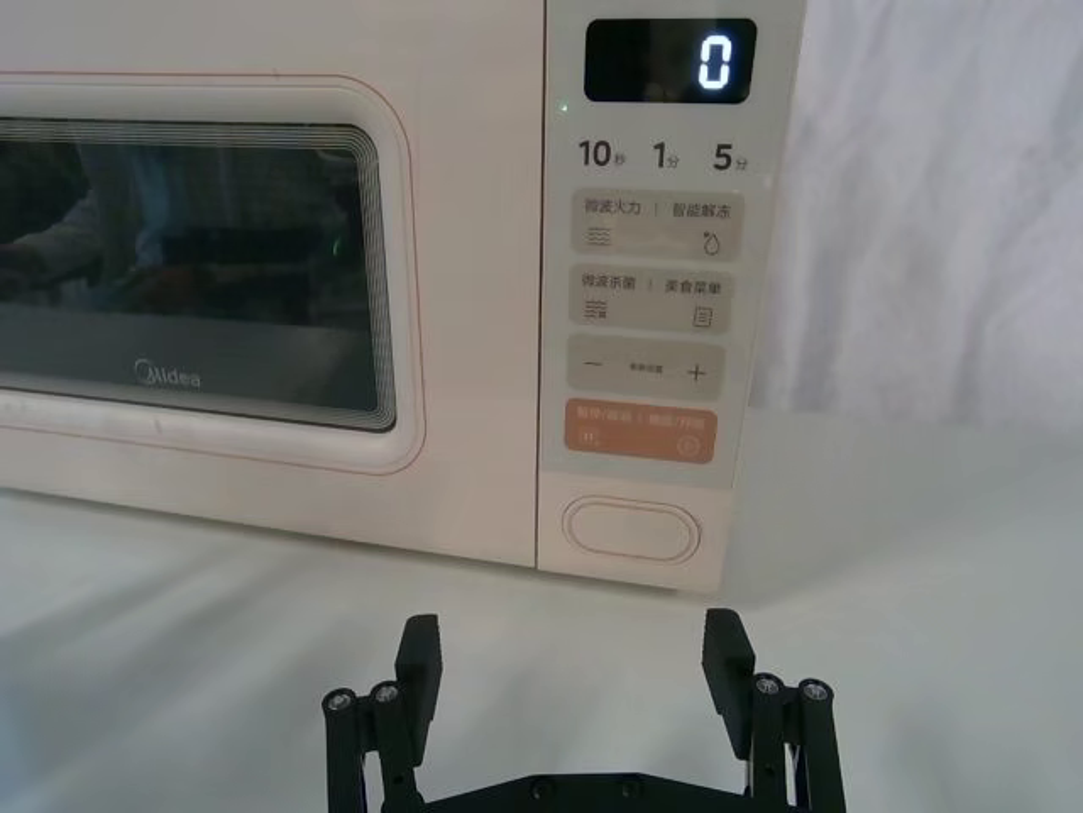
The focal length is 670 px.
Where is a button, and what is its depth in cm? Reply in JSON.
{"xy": [630, 530], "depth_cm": 27.7}
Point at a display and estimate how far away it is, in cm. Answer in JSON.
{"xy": [672, 63], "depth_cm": 20.5}
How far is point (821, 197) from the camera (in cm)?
49.6
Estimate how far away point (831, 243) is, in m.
0.506
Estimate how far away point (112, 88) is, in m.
0.247
